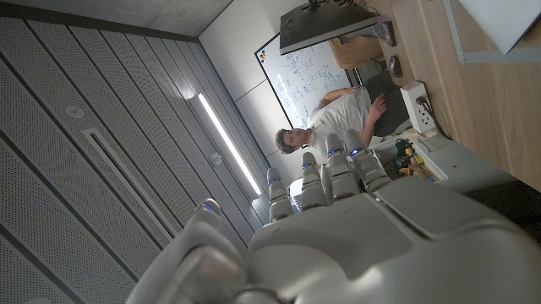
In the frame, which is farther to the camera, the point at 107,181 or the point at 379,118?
the point at 379,118

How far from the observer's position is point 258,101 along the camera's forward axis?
96.94 inches

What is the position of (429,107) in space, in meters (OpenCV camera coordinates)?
(0.440, -0.137, 0.520)

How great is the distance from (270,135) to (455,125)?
2179 millimetres

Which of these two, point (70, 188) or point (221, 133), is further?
point (221, 133)

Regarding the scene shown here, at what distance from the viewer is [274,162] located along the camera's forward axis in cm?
272.0

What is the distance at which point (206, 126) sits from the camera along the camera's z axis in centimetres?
192.7

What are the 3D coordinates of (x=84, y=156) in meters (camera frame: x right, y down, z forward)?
(-1.035, -0.024, 1.040)

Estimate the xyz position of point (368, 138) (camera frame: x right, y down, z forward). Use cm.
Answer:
(69.0, -15.3, 133.6)

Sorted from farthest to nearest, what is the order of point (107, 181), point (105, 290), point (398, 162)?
point (398, 162), point (107, 181), point (105, 290)

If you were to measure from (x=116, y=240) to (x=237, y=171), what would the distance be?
1167 millimetres

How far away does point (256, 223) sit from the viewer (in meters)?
2.060

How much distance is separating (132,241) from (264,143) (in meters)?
1.840

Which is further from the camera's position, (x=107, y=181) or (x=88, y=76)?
(x=88, y=76)

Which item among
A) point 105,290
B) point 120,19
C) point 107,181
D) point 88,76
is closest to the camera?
point 105,290

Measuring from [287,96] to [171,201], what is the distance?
1527 millimetres

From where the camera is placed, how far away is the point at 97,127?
45.03 inches

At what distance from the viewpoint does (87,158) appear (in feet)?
3.432

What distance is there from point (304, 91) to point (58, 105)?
191.0 cm

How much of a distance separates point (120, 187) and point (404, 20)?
4.918 ft

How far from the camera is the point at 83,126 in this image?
1085mm

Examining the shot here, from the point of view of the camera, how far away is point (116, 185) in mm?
1113

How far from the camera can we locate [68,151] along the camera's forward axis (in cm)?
98.9
